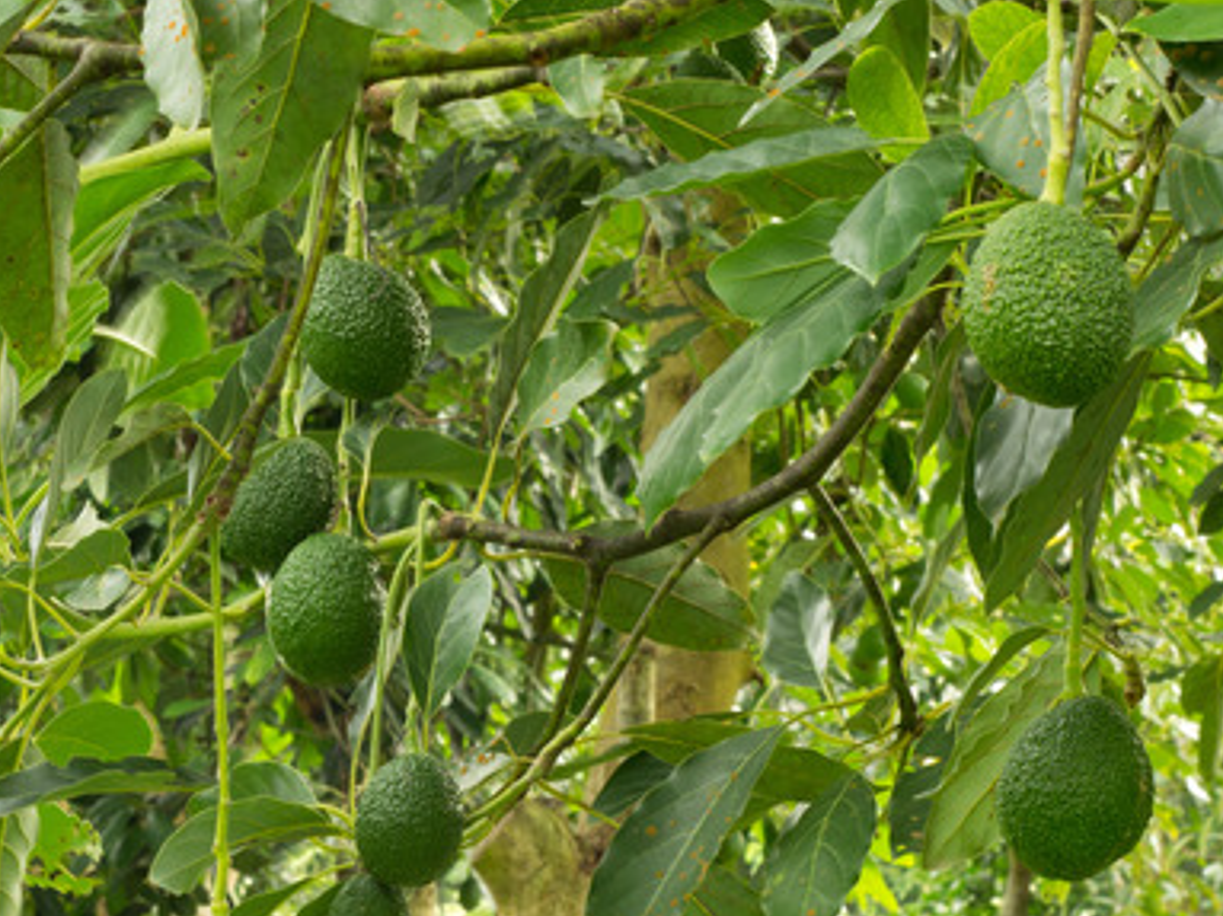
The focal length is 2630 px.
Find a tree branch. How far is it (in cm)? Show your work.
Pixel: (729, 505)
Edges: (442, 537), (940, 314)
Size in pixels = sqrt((940 - 442)^2 + (537 - 314)^2) = 546 px
Real size ≈ 30.5 cm
Depth = focal length * real size / size in pixels = 2630 * 30.5 / 546 = 146.9 cm
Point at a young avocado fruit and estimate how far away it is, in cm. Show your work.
Pixel: (1048, 304)
Edges: (1029, 202), (1068, 406)
Size in pixels = sqrt((1068 - 1029)^2 + (406 - 202)^2) = 208 px
Real size ≈ 8.6 cm
Depth = focal length * real size / size in pixels = 2630 * 8.6 / 208 = 108.7 cm
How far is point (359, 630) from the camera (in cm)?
146.2
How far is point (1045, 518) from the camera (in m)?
1.367
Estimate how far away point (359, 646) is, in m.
1.464
